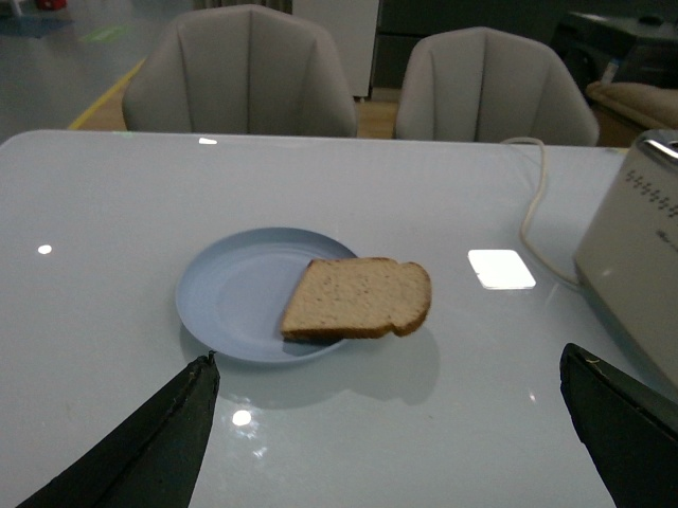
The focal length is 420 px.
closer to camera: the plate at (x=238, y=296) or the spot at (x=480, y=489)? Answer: The spot at (x=480, y=489) is closest.
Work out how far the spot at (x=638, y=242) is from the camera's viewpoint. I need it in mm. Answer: Close to 415 millimeters.
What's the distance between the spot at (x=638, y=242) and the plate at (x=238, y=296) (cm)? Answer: Approximately 40.6 centimeters.
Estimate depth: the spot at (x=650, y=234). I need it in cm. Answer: It's about 40.0 centimeters away.
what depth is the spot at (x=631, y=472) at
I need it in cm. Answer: About 7.9 centimeters.
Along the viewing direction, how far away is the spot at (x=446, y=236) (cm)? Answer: Somewhere near 57.1 centimeters.
